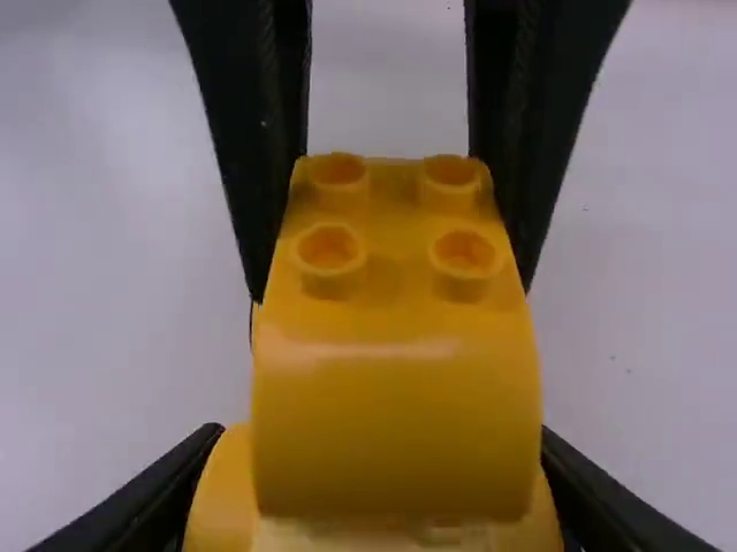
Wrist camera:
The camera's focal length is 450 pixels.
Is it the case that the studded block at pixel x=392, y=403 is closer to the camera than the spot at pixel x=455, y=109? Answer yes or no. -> yes
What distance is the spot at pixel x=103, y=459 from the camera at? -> Judging by eye, the spot at pixel x=103, y=459 is 10.3 cm from the camera.
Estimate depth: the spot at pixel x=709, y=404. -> The depth of the spot at pixel x=709, y=404 is 11.4 cm.
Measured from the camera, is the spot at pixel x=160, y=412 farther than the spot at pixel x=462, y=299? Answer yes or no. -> yes
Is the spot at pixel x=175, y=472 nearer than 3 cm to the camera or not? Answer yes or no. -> no
